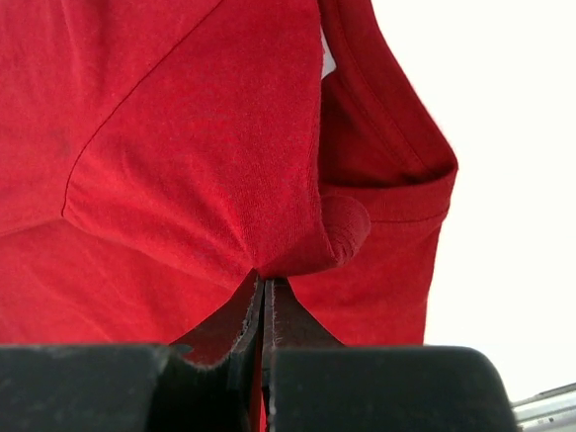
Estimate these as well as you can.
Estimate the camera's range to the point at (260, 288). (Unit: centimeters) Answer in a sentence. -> The distance between the lens and the point at (260, 288) is 11.7 centimeters.
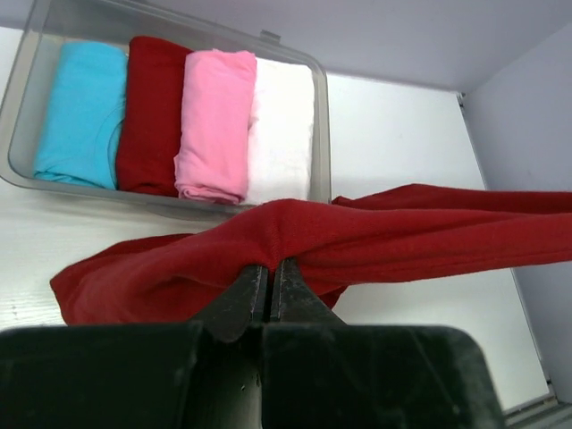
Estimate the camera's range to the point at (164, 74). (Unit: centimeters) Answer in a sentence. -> The distance between the lens and the point at (164, 74) is 51.6 centimeters.
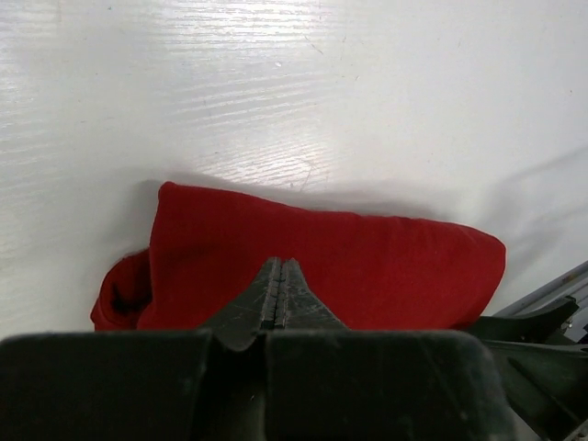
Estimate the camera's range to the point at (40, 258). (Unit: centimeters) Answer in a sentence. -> The distance between the lens and the point at (40, 258) is 16.1 centimeters.
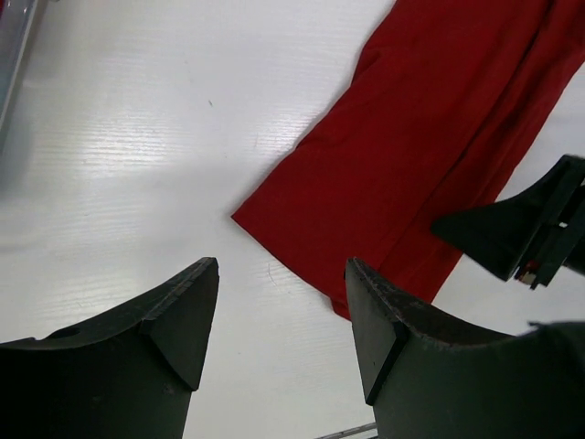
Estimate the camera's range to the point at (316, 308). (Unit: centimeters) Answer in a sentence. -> The distance between the lens and the point at (316, 308) is 35.4 centimeters.
